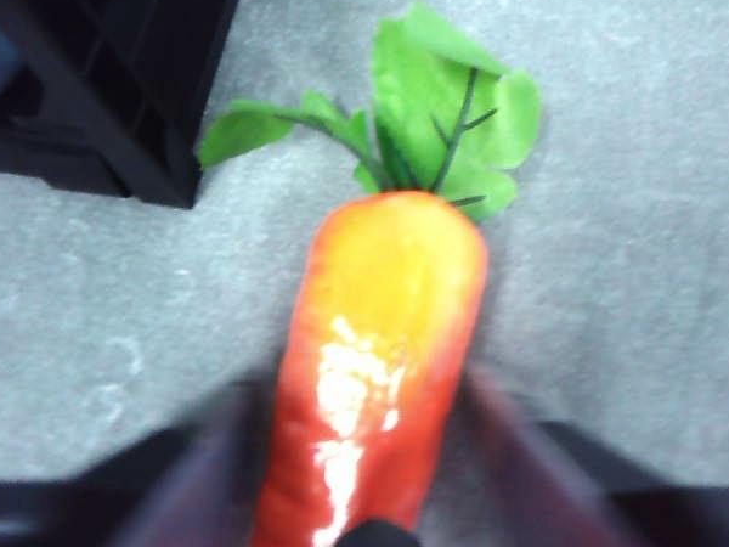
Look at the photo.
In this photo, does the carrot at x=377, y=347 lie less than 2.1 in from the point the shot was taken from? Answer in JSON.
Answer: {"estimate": false}
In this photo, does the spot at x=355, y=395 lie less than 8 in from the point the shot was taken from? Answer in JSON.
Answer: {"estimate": true}
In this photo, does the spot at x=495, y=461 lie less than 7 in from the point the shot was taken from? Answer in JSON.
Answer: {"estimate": true}
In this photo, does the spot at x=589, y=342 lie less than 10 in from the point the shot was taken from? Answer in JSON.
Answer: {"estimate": true}
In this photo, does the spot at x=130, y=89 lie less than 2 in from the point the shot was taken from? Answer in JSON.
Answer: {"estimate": false}
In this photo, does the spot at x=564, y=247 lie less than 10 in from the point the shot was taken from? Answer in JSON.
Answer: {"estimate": true}
